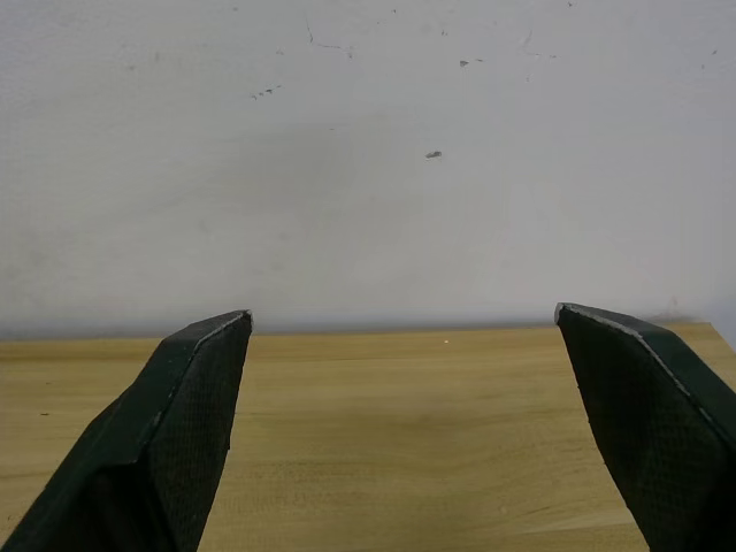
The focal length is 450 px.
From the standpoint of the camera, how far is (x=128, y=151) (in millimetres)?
174

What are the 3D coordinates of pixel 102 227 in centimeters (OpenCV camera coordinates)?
(-11.7, -2.0, 19.6)

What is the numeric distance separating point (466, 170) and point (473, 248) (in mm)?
46

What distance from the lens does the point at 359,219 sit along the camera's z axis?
0.681 feet

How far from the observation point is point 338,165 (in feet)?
0.616

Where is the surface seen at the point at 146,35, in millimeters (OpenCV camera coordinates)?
(-74, -79, 148)

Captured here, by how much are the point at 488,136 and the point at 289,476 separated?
0.164 metres

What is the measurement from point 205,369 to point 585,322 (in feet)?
0.238

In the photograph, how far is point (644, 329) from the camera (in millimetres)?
78

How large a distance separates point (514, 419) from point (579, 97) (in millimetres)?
149

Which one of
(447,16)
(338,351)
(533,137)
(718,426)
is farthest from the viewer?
(338,351)

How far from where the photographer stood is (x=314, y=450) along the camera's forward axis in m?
0.197

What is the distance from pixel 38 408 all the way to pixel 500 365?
8.85 inches

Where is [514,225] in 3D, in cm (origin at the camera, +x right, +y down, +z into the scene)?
(7.2, -2.3, 22.0)

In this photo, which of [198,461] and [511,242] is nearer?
[198,461]

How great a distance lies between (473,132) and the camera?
0.185 metres

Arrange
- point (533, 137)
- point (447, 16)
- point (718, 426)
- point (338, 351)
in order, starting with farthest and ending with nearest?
1. point (338, 351)
2. point (533, 137)
3. point (447, 16)
4. point (718, 426)

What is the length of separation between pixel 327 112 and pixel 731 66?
6.39 inches

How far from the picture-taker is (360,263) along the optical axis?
22.6 cm

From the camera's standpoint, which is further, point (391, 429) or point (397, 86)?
point (391, 429)

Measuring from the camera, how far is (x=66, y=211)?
0.189 m

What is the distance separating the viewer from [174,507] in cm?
6.1

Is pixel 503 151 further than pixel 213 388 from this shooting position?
Yes
